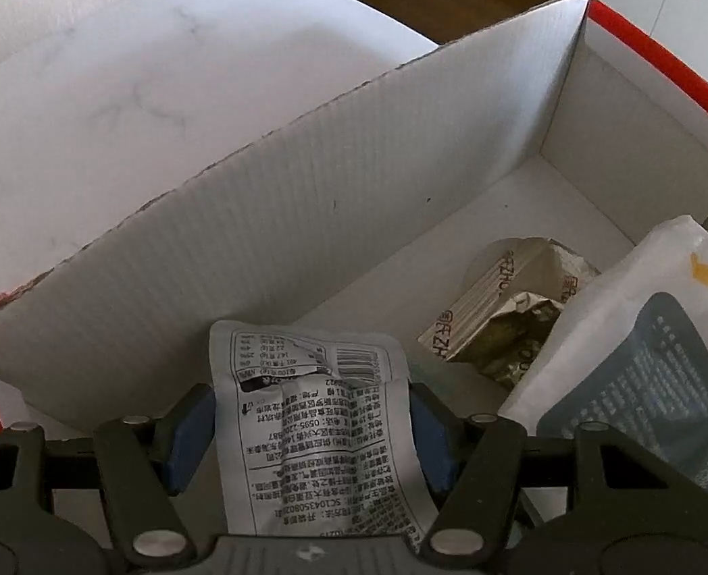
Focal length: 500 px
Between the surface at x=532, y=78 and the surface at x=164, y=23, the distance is 29 centimetres.
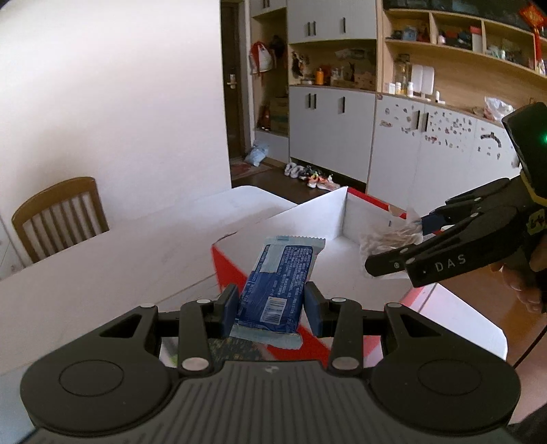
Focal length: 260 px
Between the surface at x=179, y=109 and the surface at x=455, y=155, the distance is 173 centimetres.
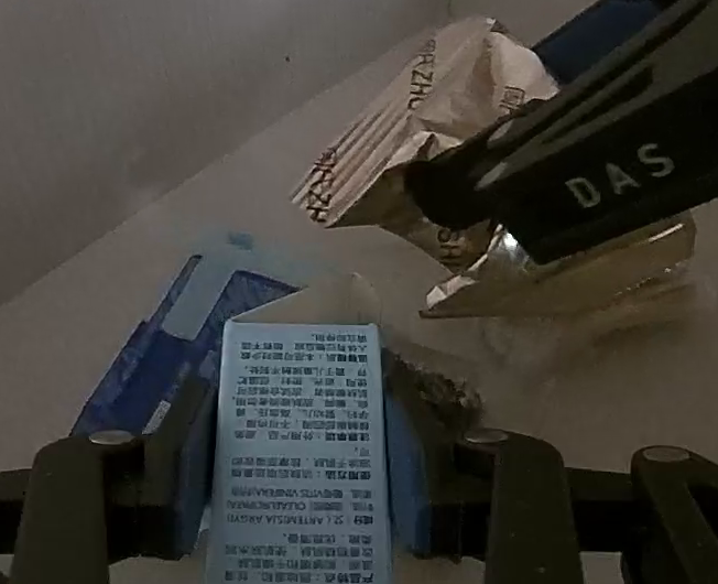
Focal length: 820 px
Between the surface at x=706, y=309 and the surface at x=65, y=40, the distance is 22 centimetres.
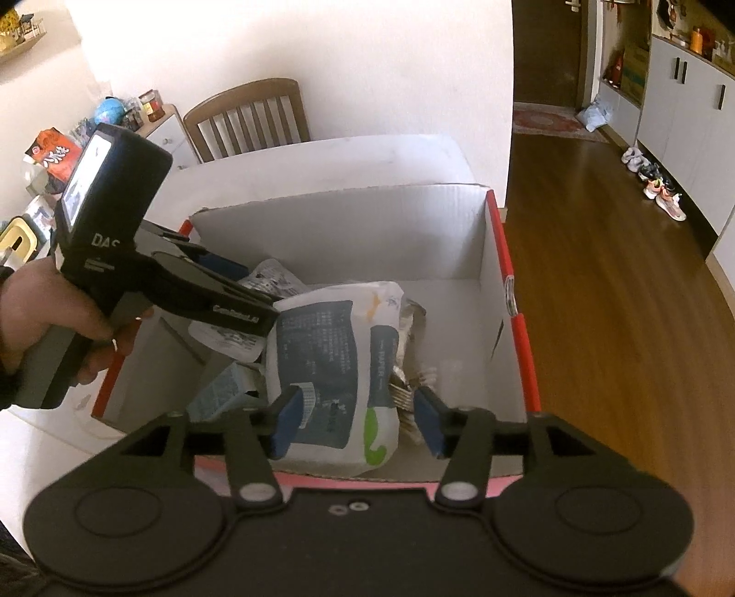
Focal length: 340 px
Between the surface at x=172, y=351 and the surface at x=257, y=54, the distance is 103 centimetres.
